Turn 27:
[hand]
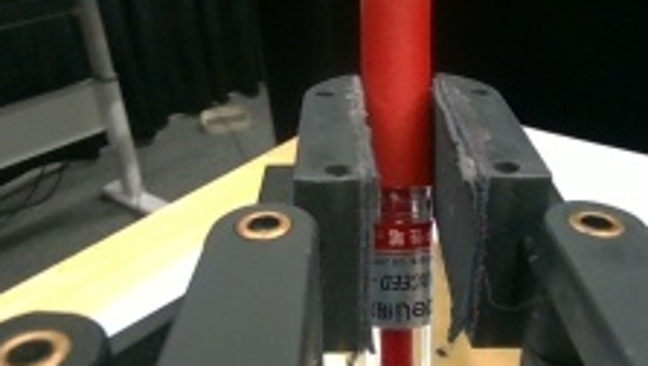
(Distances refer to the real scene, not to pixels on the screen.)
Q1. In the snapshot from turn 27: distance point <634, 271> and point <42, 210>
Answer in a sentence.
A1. Going straight from point <634, 271> to point <42, 210> covers 6.7 feet.

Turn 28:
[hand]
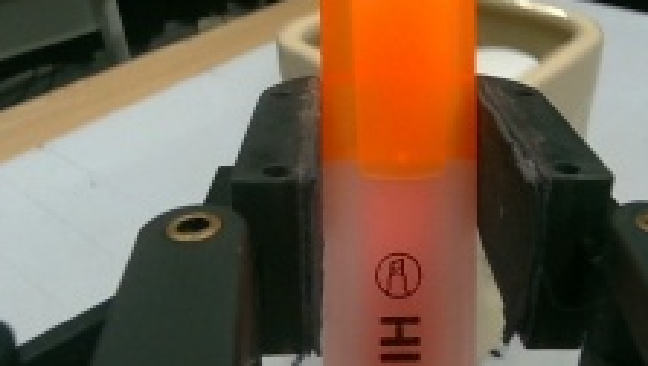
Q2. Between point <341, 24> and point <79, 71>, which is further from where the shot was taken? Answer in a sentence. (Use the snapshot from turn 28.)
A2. When point <79, 71> and point <341, 24> are compared by camera distance, the farther is point <79, 71>.

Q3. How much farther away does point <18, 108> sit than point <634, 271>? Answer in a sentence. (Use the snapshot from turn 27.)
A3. From the viewpoint, point <18, 108> is farther than point <634, 271> by approximately 5.1 feet.

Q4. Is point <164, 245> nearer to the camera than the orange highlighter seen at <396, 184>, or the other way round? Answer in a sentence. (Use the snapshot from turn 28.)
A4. When the orange highlighter seen at <396, 184> and point <164, 245> are compared by distance to the camera, the closer is point <164, 245>.

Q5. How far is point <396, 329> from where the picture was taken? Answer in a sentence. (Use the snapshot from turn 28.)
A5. Judging by eye, point <396, 329> is 0.3 feet from the camera.

